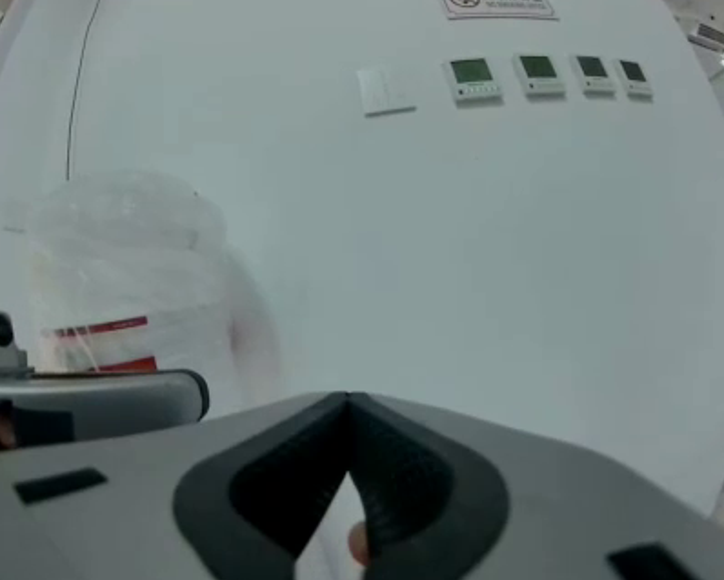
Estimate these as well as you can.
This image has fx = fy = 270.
Pixel (x=119, y=124) to pixel (x=584, y=162), how far? In m, please. Round it. Number only. -> 0.98
Say the depth of pixel (x=481, y=373). In m, please. Round it. Number only. -> 0.42
Depth estimate for pixel (x=277, y=177), please. In m, please. Round it. Number only. -> 0.42
Need to know the nearer one: pixel (x=128, y=262) or pixel (x=584, y=162). -> pixel (x=128, y=262)
